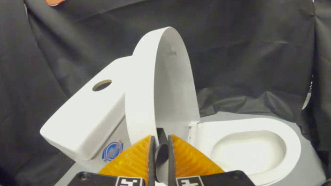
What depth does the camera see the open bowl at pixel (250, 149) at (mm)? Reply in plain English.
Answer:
The depth is 497 millimetres.
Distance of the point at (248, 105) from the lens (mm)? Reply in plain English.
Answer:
Roughly 1113 millimetres from the viewpoint.
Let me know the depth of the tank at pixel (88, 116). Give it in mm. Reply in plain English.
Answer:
Depth: 223 millimetres.
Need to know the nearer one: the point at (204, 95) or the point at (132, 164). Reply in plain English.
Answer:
Looks like the point at (132, 164).
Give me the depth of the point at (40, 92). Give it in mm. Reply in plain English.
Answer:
It's roughly 849 millimetres from the lens.
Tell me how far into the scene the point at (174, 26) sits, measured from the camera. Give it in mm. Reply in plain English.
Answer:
Looks like 781 millimetres.
